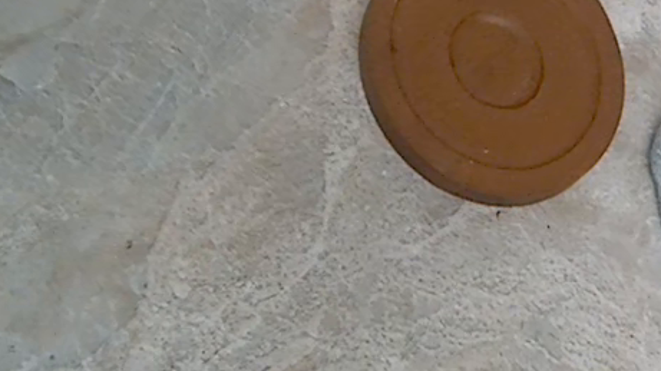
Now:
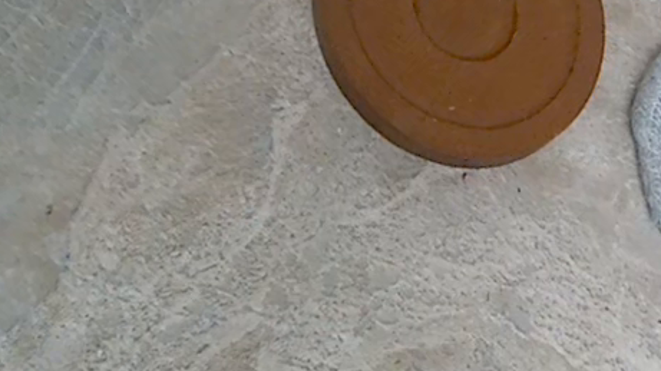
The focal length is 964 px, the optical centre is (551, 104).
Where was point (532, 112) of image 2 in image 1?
[559, 155]
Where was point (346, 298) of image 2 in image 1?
[392, 325]
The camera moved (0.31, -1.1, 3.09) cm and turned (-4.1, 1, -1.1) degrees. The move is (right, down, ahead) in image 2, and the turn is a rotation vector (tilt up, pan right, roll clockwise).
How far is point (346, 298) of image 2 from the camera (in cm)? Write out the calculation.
Match in image 1: (392, 325)
Lens distortion: small, but non-square pixels can throw off triangulation
Depth ≈ 30.4 cm
